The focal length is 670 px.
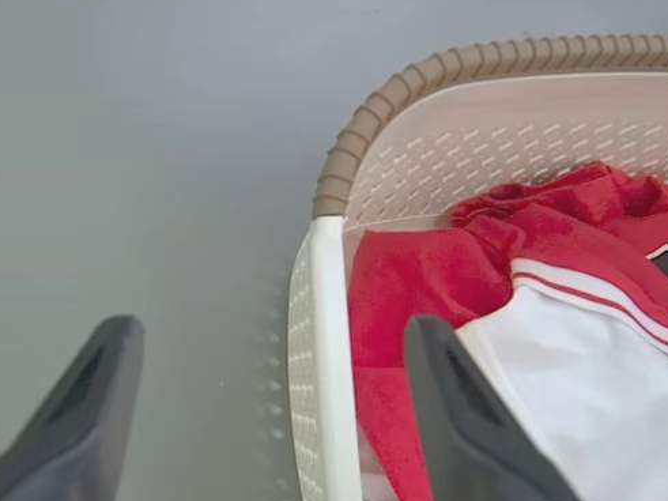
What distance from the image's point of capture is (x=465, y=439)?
0.087 m

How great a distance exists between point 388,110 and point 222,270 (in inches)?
5.95

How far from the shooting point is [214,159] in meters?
0.350

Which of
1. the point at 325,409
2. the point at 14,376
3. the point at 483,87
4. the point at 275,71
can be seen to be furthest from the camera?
the point at 275,71

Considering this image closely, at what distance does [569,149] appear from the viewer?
12.43 inches

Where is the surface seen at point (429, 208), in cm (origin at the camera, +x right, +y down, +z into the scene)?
(4.6, -2.1, 34.0)

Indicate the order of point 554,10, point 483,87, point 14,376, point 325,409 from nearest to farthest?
point 325,409 < point 483,87 < point 14,376 < point 554,10

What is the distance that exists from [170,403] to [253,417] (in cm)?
4.3

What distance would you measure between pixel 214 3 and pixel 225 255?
14.2 centimetres

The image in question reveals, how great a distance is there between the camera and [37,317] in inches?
12.12

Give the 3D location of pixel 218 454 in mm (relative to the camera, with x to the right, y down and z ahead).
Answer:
(-58, 102, 321)

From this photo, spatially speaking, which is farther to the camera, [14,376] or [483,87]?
[14,376]

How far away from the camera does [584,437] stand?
0.297 meters

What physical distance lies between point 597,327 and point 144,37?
0.871 ft

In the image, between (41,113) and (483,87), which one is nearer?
(483,87)

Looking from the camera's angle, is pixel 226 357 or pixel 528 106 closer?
pixel 528 106

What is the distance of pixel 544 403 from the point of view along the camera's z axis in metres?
0.295

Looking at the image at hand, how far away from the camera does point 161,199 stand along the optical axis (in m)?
0.338

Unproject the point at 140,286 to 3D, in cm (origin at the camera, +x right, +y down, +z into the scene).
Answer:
(-9.8, 1.8, 32.6)

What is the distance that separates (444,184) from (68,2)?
8.54 inches

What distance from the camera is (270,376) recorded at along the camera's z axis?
335mm

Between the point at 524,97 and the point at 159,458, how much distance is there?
0.229 metres

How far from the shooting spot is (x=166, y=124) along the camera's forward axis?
346 mm
